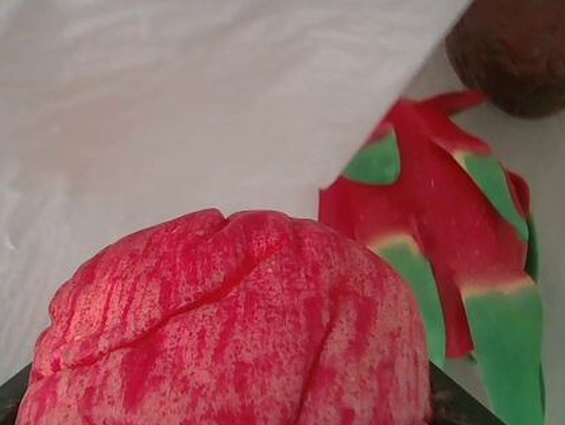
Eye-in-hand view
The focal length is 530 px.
Need depth of the point at column 289, row 391 from the camera. Answer: approx. 6.6 cm
what depth is the point at column 418, row 385 at Answer: approx. 7.7 cm
How far from the camera would you say the point at column 271, row 290 is? Answer: approx. 7.1 cm
Would the point at column 465, row 410 be farther from the viewpoint than the point at column 531, row 271? (Y/N) Answer: N
How far is the point at column 426, row 254 from me, looking through this camera? Answer: approx. 22.2 cm
I'd like the distance from the camera to the point at column 523, row 72. Answer: approx. 26.1 cm
Between the point at column 531, row 271 and the point at column 289, row 391, how far is it? Answer: approx. 21.2 cm
